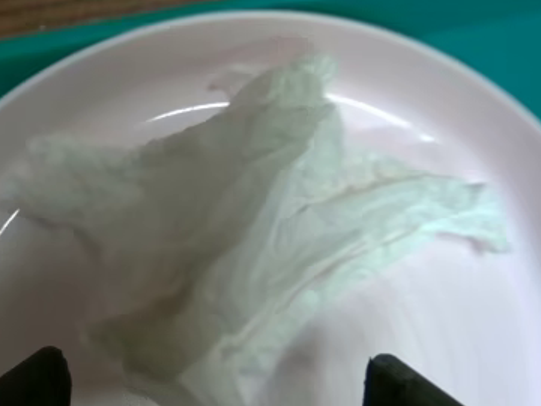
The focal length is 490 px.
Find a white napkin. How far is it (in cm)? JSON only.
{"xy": [236, 220], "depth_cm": 11.9}
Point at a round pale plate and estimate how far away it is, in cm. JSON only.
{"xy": [523, 327], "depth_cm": 12.9}
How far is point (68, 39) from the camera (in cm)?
11.2
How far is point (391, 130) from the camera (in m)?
0.122
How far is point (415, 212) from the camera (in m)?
0.126
